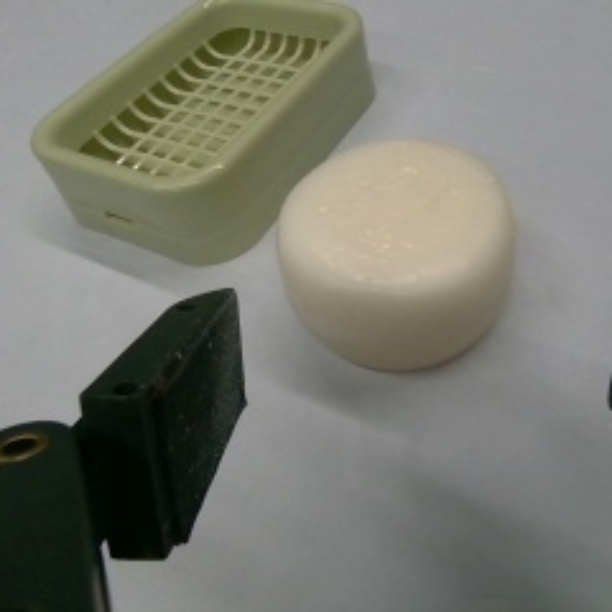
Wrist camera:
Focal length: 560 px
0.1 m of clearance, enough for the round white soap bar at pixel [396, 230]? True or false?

True.

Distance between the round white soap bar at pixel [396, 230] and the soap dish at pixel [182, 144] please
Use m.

0.114 m.

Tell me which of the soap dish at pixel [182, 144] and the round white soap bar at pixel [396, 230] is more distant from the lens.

The soap dish.

